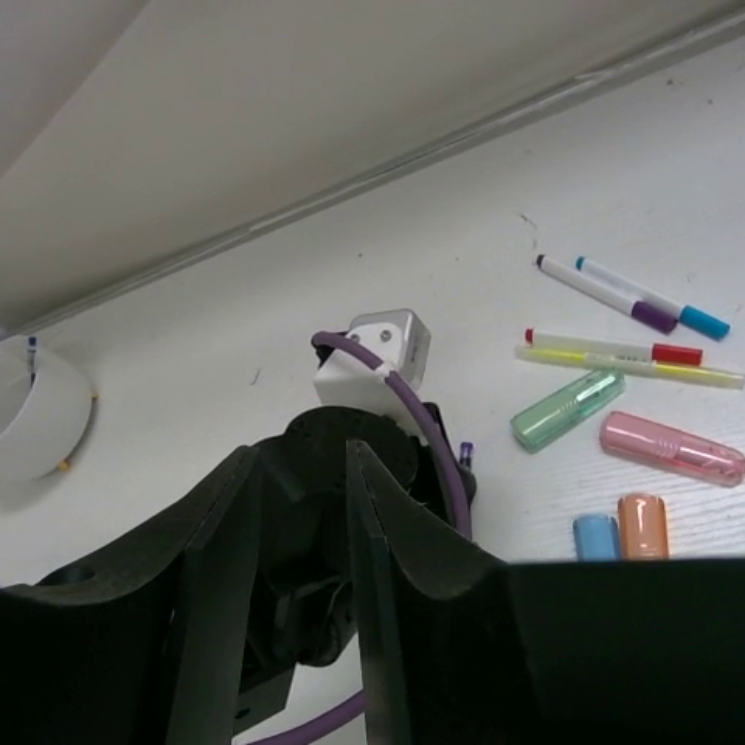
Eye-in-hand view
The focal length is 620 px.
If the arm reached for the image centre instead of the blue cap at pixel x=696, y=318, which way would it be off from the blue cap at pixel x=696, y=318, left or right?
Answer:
Left.
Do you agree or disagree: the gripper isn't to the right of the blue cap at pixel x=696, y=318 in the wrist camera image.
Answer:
Agree.
